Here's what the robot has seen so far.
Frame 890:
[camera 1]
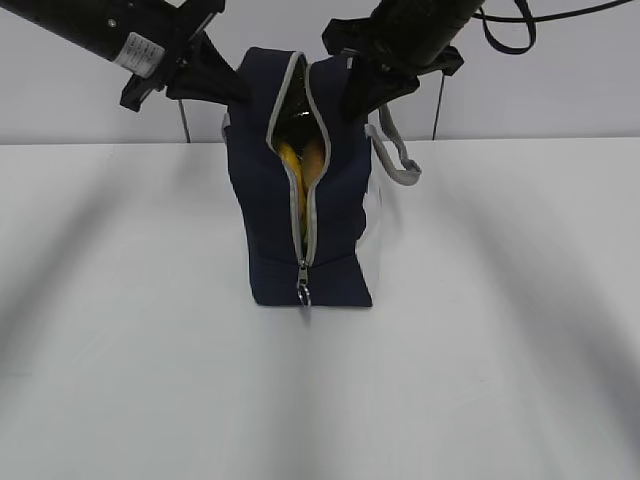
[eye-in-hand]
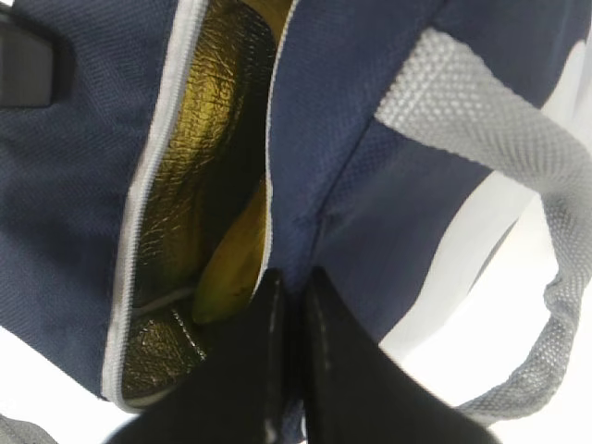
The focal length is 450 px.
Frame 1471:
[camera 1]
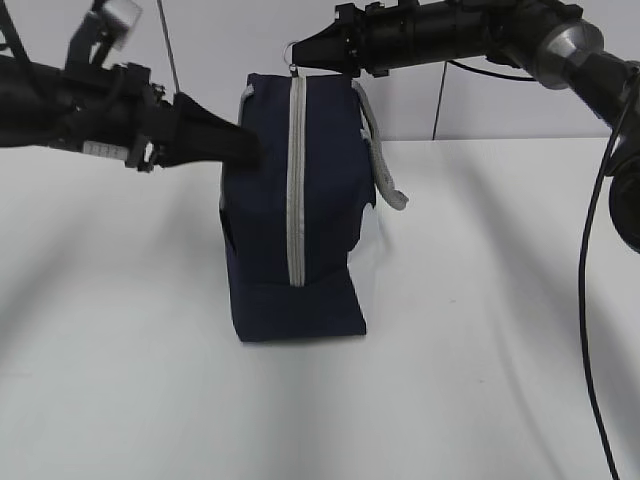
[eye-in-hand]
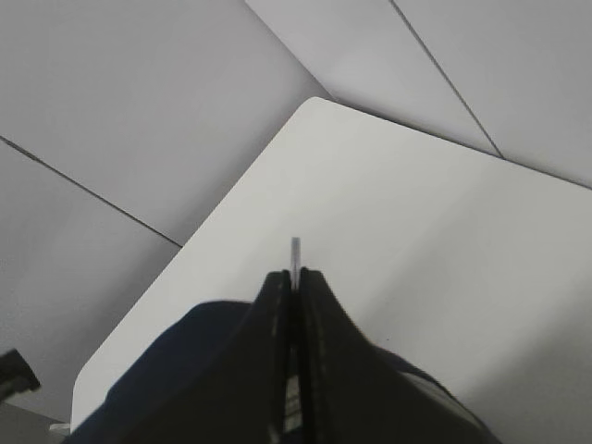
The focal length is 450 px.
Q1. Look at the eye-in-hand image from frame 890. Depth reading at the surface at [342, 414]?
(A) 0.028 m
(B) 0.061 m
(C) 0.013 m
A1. (B) 0.061 m

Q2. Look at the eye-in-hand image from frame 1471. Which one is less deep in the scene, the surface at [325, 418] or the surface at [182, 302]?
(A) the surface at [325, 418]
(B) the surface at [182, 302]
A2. (A) the surface at [325, 418]

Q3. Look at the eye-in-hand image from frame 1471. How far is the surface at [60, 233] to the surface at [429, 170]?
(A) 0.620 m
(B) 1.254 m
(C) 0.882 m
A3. (A) 0.620 m

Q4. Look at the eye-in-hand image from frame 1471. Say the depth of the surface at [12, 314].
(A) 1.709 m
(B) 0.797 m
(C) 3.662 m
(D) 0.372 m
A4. (B) 0.797 m

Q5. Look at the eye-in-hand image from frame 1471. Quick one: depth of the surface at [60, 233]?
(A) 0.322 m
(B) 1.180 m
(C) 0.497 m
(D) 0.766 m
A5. (D) 0.766 m

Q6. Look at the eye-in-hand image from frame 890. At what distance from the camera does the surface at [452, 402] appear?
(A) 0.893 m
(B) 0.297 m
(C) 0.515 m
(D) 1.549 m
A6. (B) 0.297 m

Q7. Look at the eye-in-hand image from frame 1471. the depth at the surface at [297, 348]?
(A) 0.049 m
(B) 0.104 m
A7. (B) 0.104 m

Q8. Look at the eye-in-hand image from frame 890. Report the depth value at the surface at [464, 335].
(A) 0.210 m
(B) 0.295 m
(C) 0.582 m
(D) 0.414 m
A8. (B) 0.295 m

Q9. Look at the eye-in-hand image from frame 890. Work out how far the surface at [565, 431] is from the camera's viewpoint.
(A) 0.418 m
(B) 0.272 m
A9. (B) 0.272 m

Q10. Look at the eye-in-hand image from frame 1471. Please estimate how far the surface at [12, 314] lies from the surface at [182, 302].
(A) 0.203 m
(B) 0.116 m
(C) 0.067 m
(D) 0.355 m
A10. (D) 0.355 m

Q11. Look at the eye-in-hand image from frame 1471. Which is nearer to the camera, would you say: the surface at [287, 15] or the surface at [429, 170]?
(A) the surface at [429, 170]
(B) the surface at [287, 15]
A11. (A) the surface at [429, 170]

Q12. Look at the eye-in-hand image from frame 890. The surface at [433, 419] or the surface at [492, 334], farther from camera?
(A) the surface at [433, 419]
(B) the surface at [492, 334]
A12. (B) the surface at [492, 334]

